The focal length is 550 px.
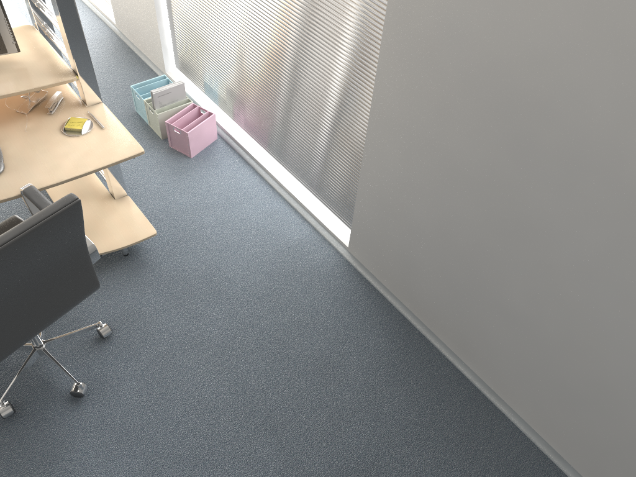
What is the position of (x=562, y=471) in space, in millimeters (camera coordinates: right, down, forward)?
(1010, 961, 2275)

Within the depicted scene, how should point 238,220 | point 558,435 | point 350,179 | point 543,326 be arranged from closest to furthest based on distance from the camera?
point 543,326, point 558,435, point 350,179, point 238,220

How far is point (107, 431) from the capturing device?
226cm

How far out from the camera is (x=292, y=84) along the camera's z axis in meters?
2.78

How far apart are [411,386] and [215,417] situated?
0.88 meters

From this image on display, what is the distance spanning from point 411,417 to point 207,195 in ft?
5.50

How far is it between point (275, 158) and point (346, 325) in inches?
46.0

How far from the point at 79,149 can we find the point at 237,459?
4.72 feet

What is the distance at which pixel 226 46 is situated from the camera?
3.17 meters

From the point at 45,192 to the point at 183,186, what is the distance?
771 millimetres

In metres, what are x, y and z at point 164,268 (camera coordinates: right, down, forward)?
(-0.79, 0.15, 2.84)

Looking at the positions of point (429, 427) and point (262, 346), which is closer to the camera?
point (429, 427)

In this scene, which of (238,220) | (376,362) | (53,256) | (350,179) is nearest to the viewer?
(53,256)

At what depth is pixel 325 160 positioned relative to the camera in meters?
2.86

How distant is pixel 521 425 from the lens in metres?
2.37

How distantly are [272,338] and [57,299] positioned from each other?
99cm

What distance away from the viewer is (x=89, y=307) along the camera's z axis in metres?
2.65

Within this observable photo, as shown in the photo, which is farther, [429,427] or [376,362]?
[376,362]

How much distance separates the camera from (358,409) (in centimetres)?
240

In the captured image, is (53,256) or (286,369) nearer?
(53,256)

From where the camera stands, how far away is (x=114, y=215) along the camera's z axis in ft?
9.41

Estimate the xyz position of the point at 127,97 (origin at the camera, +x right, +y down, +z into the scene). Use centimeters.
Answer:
(-130, -96, 378)

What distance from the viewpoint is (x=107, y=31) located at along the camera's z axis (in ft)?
14.2
